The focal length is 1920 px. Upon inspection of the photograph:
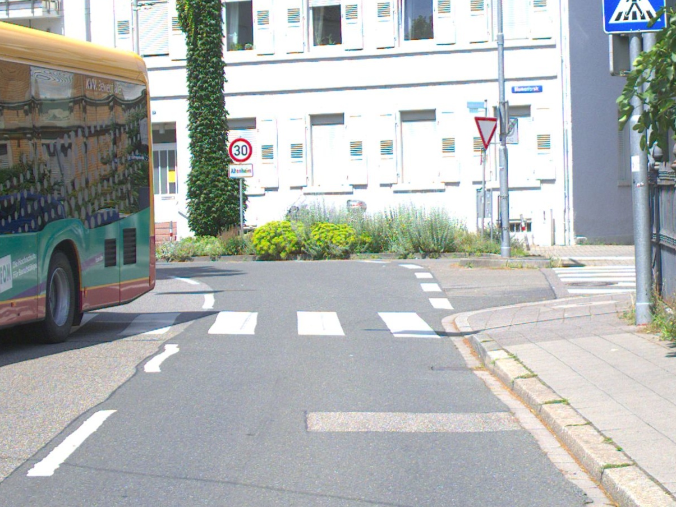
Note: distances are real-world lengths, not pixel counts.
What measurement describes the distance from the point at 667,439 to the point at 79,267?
32.5ft

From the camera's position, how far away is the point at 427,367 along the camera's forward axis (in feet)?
57.2

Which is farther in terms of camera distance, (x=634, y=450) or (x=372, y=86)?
(x=372, y=86)

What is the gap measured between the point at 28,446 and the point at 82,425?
3.31 feet

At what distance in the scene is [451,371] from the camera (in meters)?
17.0

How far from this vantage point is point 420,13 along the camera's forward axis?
5009 cm

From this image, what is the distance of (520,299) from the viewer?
26.1 metres

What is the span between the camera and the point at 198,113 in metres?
52.2

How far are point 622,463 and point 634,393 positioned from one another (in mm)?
3272

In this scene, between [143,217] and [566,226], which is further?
[566,226]

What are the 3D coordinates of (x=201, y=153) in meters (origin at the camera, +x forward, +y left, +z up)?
(52.38, 3.72, 2.71)

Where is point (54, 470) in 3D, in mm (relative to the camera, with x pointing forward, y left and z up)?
(10366, 1519, -1159)

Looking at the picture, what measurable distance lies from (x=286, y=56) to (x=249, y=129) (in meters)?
2.27

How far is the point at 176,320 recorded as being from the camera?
74.2 ft

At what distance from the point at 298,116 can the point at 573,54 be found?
7.77 meters

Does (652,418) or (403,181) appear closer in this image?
(652,418)

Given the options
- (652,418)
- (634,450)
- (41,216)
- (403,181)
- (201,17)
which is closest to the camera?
(634,450)

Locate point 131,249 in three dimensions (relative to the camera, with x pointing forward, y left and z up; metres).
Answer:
(21.16, 2.27, 0.05)

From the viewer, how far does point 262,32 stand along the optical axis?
175ft

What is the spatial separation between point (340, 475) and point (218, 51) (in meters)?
36.7

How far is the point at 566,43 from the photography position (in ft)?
158

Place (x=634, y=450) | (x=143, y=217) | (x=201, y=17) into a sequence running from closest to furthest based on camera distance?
(x=634, y=450) → (x=143, y=217) → (x=201, y=17)

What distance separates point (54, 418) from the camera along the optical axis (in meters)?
12.9
